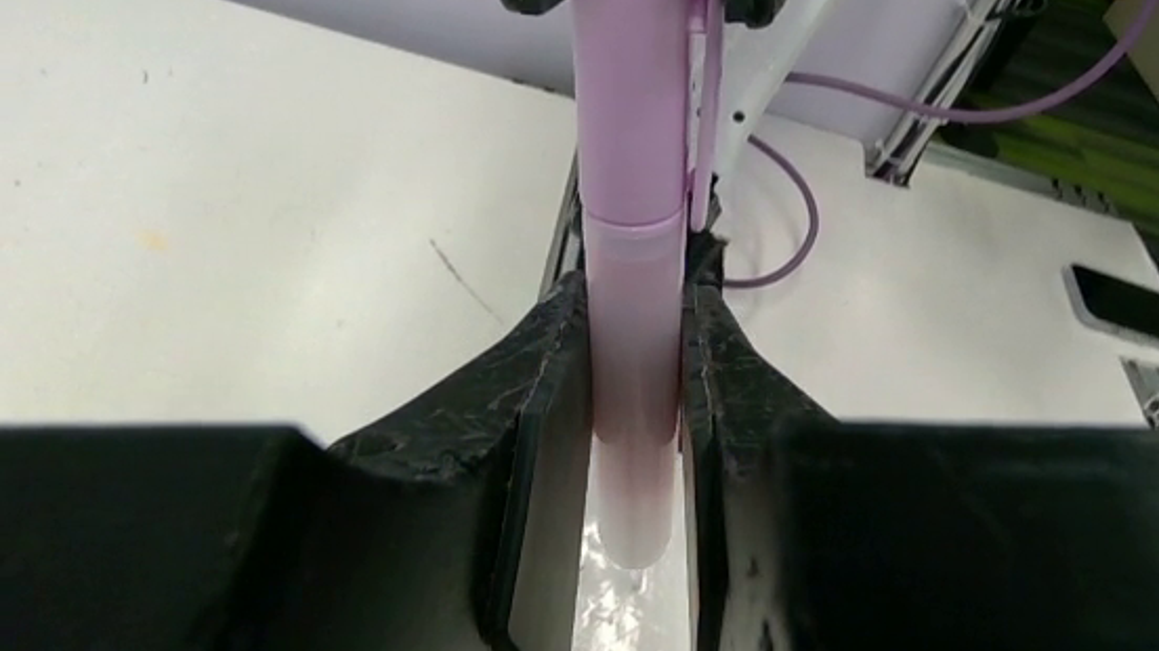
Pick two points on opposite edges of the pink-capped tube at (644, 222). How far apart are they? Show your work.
Real span ≈ 1.4 cm
Opposite edges: (582, 222), (685, 222)
Apparent span = 685 - 582 = 103 px
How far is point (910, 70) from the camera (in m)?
0.778
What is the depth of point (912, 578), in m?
0.031
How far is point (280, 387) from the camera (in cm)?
48.6
